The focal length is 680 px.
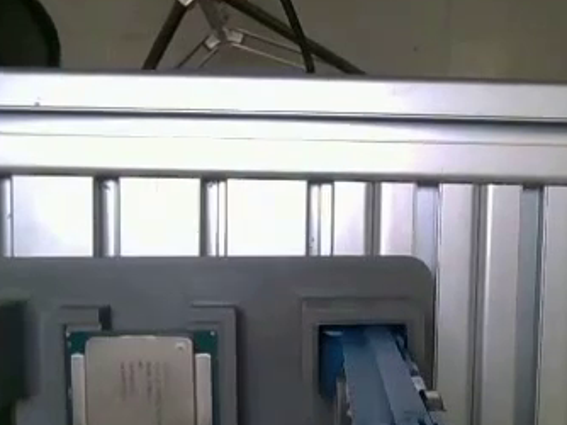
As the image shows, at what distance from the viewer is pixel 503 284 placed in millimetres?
247

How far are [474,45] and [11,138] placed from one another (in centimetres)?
92.3

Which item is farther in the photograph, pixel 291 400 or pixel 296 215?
pixel 296 215

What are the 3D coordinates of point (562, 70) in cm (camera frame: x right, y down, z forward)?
(43.8, -22.2, 105.2)

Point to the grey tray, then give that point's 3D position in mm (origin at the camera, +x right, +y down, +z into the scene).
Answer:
(270, 291), at (-4, 28, 236)

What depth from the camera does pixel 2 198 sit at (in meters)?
0.257

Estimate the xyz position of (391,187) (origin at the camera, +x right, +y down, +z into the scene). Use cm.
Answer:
(4.0, -0.9, 25.2)

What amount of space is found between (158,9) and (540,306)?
93.2 centimetres

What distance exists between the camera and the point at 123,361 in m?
0.226

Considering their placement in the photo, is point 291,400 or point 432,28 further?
point 432,28

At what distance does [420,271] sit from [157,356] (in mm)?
96

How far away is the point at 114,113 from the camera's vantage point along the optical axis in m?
0.257

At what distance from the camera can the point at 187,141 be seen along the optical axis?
0.254 meters

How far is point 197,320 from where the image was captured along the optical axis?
0.232 metres

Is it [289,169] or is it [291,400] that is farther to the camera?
[289,169]

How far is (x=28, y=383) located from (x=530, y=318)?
0.184m

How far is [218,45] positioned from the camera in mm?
846

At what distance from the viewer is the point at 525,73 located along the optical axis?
3.452 feet
